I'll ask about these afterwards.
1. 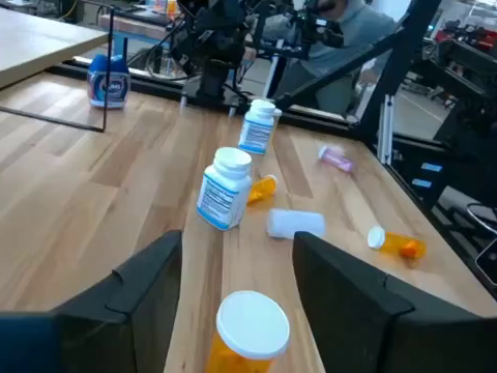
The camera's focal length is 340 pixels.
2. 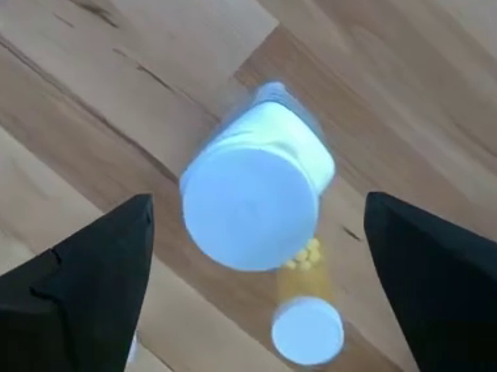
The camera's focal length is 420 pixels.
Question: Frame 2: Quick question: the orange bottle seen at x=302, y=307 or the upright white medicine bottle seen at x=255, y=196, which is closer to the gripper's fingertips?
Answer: The upright white medicine bottle.

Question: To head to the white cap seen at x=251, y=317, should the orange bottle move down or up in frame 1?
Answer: Down.

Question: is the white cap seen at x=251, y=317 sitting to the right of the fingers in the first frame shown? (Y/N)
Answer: Y.

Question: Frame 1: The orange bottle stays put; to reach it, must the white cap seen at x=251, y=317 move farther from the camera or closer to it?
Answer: Farther.

